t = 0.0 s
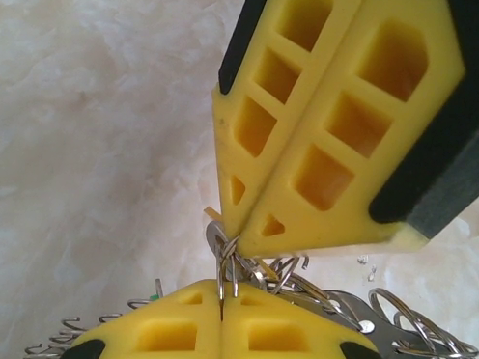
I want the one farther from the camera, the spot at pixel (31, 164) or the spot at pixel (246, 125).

the spot at pixel (31, 164)

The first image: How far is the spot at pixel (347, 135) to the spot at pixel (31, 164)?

0.219 m

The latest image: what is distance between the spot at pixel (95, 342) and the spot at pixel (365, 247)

0.049 m

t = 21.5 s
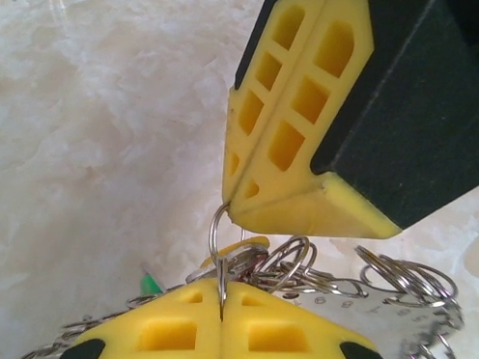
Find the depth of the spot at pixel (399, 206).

0.088 m

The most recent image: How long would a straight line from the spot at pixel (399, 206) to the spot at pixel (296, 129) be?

0.029 m

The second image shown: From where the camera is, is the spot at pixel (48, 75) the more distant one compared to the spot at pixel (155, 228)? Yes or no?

yes

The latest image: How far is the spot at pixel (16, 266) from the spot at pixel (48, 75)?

0.181 m

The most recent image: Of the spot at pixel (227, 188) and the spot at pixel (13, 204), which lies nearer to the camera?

the spot at pixel (227, 188)

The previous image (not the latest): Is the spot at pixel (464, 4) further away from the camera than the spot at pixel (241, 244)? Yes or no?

no

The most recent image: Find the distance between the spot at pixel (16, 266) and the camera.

0.229 m

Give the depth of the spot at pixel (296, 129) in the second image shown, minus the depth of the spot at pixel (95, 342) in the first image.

0.022 m

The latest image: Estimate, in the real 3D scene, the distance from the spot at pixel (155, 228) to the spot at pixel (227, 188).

0.163 m

